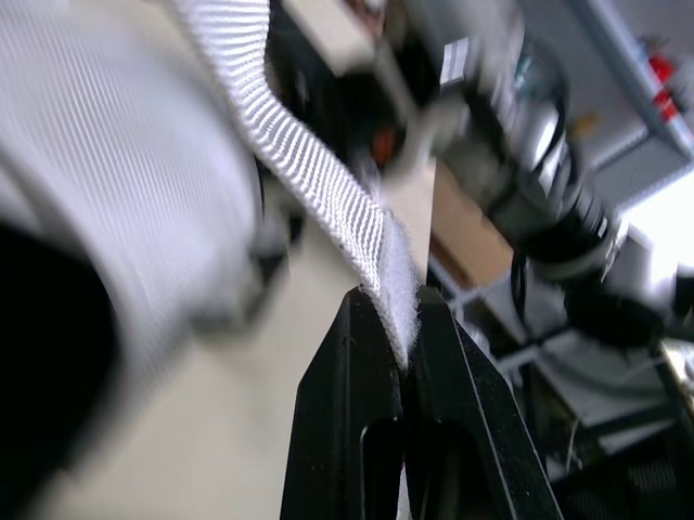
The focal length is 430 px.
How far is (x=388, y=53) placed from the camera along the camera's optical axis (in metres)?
0.152

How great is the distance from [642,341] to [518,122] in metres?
0.197

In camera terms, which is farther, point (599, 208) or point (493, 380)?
point (599, 208)

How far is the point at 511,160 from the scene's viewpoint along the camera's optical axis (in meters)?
0.227

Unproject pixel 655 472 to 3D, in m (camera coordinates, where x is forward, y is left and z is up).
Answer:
(0.461, -0.335, -0.232)

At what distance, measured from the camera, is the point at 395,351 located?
0.067 meters

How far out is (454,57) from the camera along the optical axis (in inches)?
5.26

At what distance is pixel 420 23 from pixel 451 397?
0.118 meters

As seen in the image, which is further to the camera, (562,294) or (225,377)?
(562,294)

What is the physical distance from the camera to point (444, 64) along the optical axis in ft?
0.439

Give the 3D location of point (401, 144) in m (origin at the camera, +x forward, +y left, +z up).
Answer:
(0.177, -0.022, 0.048)

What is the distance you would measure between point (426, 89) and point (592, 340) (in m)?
0.266

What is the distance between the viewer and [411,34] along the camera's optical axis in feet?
0.450

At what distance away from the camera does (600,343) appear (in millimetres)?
319

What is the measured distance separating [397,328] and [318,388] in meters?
0.015

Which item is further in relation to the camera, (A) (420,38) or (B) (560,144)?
(B) (560,144)

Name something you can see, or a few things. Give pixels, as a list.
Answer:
- white woven strap [316,174]

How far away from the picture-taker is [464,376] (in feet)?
0.208
